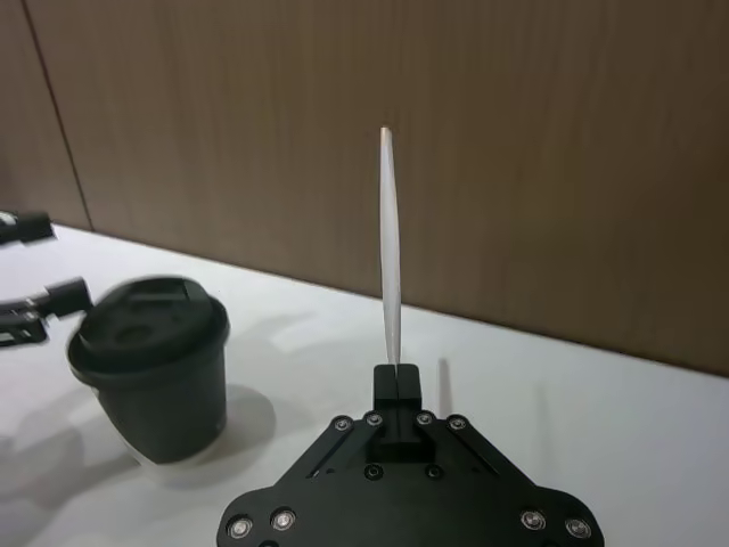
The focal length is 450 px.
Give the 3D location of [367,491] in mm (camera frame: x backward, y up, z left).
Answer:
(-106, -52, 0)

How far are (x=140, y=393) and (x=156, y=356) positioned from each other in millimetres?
22

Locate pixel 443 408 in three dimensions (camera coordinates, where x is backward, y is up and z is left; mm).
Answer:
(-345, -104, -59)

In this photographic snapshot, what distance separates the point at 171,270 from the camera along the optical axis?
1.751 ft

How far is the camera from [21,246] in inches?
22.81

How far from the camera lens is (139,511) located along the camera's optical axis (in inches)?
10.53

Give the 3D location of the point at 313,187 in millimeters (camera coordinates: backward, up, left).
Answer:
(-449, 86, 53)

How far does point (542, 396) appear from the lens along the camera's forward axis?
0.357 m

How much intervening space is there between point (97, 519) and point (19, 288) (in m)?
0.346

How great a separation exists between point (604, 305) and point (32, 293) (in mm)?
580

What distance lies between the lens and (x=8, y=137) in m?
0.594

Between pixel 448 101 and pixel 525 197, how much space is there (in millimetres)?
101

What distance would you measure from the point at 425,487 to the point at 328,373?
27.6 cm

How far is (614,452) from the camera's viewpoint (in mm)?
311

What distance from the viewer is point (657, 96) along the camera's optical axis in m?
0.305

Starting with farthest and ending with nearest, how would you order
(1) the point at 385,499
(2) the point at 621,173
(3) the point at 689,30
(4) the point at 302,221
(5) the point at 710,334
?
(4) the point at 302,221 → (5) the point at 710,334 → (2) the point at 621,173 → (3) the point at 689,30 → (1) the point at 385,499

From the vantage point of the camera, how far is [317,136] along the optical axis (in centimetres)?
42.1

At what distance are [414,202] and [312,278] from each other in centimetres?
15.6

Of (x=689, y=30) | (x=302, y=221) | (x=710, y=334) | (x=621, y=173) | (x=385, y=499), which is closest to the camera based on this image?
(x=385, y=499)

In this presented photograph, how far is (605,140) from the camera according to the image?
33.0 cm

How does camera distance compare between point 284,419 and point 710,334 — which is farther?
point 710,334
